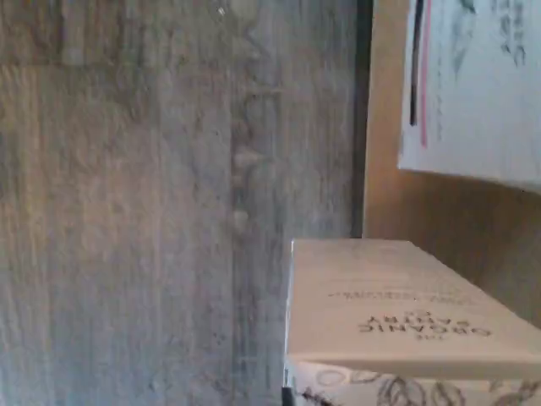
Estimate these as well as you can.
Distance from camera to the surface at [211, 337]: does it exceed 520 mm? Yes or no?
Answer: No
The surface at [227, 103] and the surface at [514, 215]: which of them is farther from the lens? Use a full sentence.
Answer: Seen from the camera, of the surface at [227, 103] and the surface at [514, 215] the further one is the surface at [227, 103].
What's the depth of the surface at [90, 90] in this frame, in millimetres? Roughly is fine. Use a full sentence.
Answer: The z-distance from the camera to the surface at [90, 90] is 384 mm.
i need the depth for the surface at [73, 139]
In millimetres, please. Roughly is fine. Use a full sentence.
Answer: In camera coordinates, the surface at [73, 139] has a depth of 389 mm.
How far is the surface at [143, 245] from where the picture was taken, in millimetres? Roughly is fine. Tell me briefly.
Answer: The surface at [143, 245] sits 400 mm from the camera.
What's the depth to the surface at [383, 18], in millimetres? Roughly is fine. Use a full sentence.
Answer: The estimated depth of the surface at [383, 18] from the camera is 315 mm.
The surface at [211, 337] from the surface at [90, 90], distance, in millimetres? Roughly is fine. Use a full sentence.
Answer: As the crow flies, the surface at [211, 337] to the surface at [90, 90] is 211 mm.
